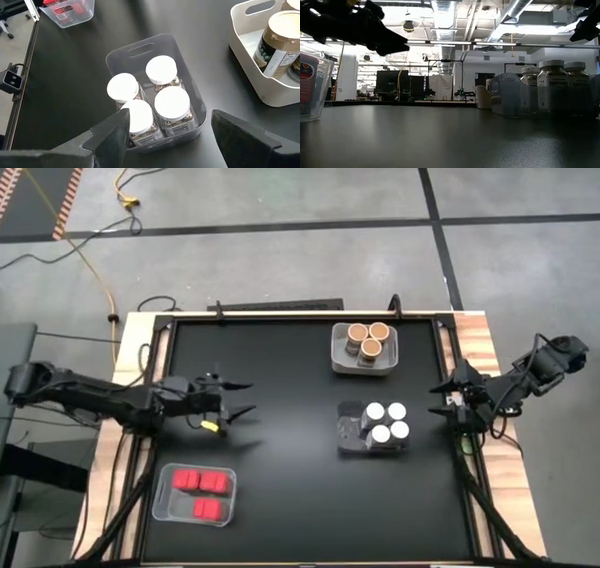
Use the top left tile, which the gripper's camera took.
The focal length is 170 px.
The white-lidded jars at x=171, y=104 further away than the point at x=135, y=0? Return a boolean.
False

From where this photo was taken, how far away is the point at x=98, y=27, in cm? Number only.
53.2

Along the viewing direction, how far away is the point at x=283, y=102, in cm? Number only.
26.0

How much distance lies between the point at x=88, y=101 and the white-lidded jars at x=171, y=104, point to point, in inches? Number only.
9.6

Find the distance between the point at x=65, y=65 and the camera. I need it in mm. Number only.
477

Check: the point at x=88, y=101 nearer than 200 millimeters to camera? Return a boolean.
False

